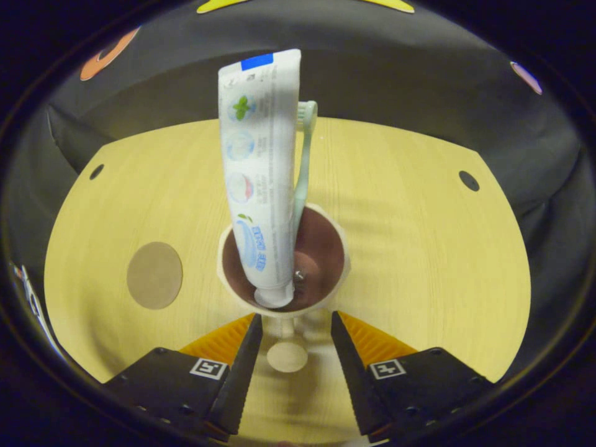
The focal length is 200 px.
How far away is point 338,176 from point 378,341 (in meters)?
0.230

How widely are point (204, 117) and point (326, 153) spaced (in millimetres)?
287

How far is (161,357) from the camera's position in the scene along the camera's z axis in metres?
0.057

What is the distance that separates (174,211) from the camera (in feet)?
0.772

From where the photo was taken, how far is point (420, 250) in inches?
8.31

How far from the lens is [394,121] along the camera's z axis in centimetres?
33.4

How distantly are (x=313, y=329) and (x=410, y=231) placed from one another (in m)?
0.171

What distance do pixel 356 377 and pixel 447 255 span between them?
0.219 meters

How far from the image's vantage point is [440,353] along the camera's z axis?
6.0cm

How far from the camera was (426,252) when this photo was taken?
210 millimetres

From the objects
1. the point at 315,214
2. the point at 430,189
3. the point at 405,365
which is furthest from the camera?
the point at 430,189

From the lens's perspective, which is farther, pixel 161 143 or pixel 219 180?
pixel 161 143

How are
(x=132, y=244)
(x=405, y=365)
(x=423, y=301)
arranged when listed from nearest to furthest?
(x=405, y=365) < (x=423, y=301) < (x=132, y=244)

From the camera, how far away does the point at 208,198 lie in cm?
24.5

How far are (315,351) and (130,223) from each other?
1.009ft

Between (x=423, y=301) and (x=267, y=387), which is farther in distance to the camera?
(x=423, y=301)

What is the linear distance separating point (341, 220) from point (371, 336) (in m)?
0.153

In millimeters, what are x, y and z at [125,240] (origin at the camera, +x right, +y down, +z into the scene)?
(-243, 19, 211)

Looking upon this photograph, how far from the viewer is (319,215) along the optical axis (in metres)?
0.123

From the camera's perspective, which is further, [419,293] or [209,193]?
[209,193]

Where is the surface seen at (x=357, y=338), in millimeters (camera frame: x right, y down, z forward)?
(36, 75, 98)

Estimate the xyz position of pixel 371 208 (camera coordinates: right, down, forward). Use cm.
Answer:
(9.0, -2.2, 24.0)

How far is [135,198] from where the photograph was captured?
251 millimetres
